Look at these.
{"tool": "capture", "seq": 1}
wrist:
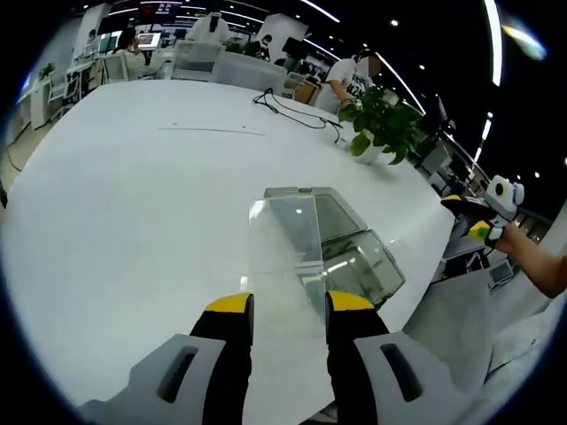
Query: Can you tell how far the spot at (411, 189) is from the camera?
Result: 0.836 metres
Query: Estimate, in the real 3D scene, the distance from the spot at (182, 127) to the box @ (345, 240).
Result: 0.434 metres
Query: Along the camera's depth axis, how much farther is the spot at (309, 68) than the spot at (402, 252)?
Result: 3.400 metres
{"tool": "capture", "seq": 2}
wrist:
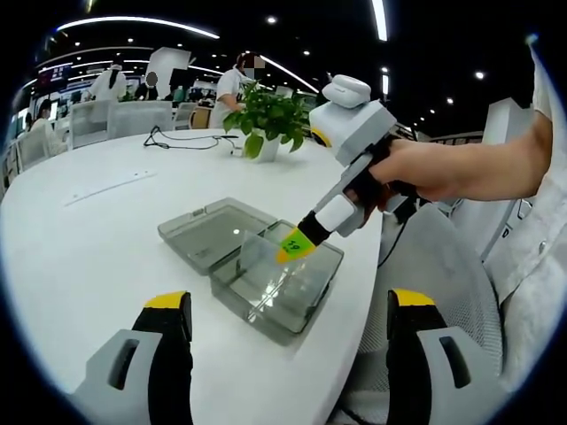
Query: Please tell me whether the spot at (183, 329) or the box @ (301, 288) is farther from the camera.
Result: the box @ (301, 288)
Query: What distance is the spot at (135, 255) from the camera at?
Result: 0.194 metres
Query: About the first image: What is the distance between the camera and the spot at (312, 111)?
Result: 1.011 metres
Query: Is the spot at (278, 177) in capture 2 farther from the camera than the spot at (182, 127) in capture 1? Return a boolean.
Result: true
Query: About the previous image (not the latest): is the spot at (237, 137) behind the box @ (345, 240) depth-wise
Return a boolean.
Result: true
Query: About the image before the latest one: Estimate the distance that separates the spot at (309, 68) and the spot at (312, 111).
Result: 4.188 metres
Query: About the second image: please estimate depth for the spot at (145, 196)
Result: 0.312 metres
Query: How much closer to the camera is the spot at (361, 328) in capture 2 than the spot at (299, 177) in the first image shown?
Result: 0.206 metres
